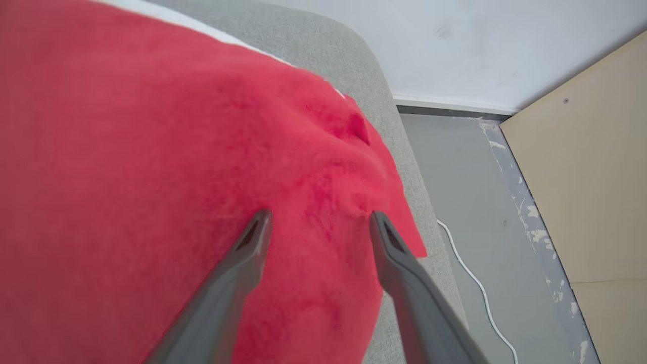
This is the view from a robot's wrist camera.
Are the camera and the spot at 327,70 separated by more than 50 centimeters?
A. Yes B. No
B
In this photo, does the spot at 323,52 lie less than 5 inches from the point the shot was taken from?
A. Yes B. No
B
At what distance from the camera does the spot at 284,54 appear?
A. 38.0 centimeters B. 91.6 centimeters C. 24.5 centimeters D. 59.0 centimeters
C
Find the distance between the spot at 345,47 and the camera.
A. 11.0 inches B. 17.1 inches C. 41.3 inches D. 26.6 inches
A
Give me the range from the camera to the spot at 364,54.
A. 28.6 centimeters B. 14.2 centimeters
A
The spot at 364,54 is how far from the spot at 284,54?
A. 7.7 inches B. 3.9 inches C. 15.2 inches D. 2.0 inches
B
